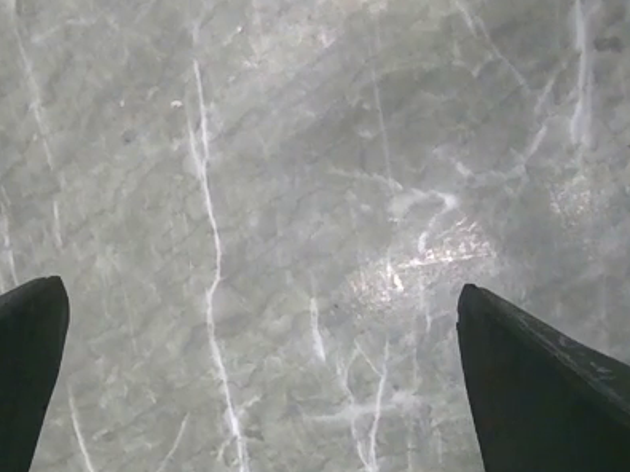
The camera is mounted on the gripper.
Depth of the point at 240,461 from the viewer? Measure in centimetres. about 30.7 centimetres
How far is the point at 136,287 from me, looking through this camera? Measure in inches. about 11.3 inches
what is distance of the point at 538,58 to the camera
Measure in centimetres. about 22.1 centimetres
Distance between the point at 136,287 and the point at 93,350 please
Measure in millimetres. about 41 millimetres
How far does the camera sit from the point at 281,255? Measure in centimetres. about 26.6 centimetres
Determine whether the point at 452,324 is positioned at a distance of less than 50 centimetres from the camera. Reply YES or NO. YES
